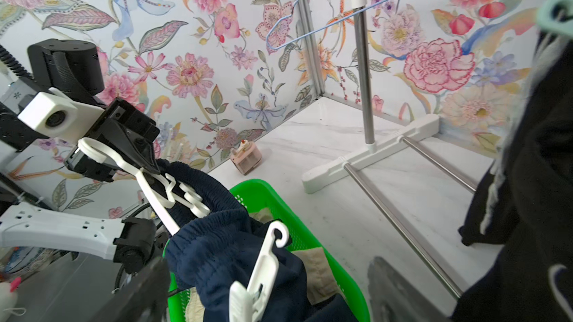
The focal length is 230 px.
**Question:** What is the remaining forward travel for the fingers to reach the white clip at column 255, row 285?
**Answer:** 0.025 m

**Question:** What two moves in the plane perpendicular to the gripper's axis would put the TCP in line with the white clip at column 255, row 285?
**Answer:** left: 0.008 m; down: 0.048 m

